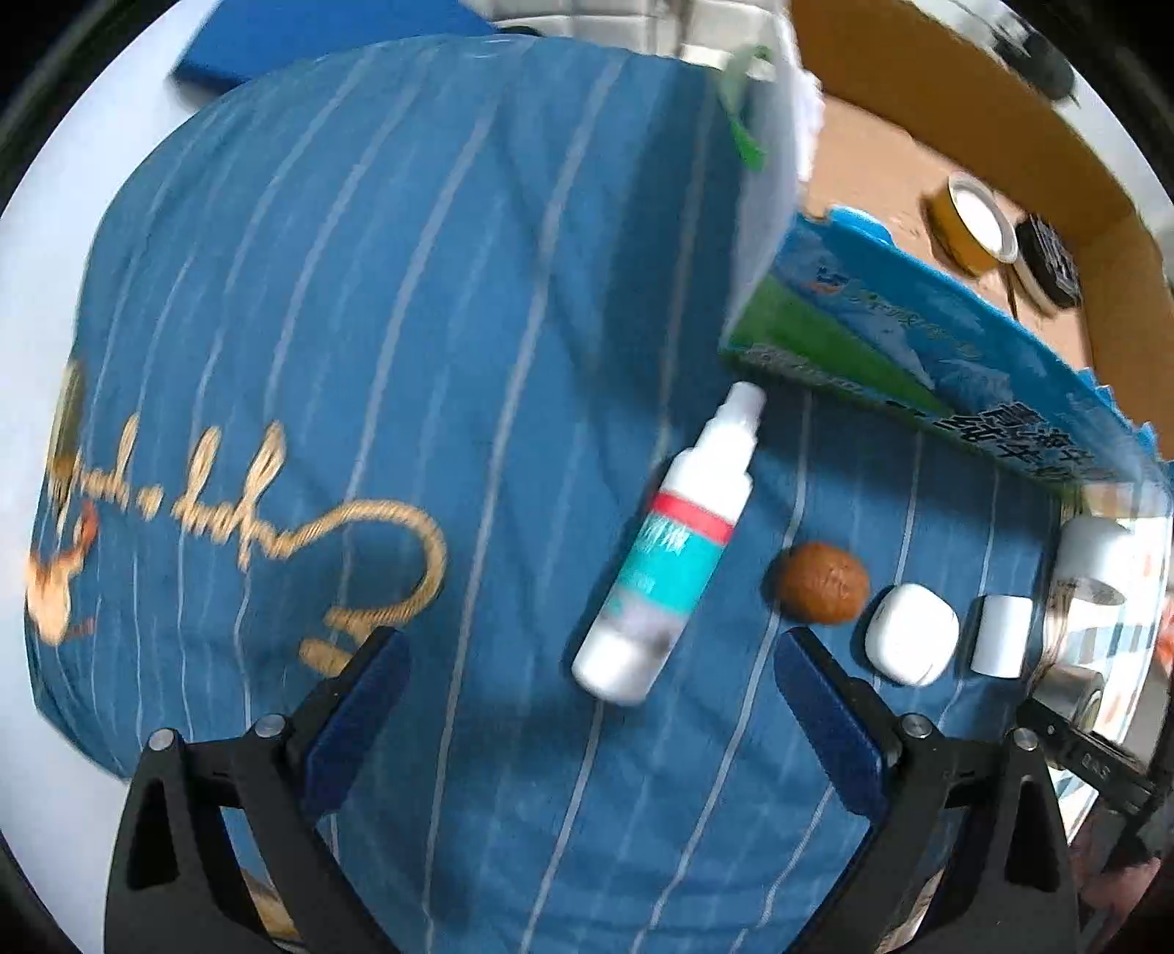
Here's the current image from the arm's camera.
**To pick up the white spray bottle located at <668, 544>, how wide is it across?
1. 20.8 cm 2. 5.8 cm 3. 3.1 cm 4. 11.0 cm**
3.

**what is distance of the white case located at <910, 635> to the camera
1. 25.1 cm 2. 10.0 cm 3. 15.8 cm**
3.

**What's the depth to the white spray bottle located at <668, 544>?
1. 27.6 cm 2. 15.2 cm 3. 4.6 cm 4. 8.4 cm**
2.

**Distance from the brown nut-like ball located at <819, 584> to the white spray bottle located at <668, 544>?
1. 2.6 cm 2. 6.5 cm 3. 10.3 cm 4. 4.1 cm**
2.

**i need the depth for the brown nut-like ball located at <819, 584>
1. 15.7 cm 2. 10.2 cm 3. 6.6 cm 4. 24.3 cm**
1.

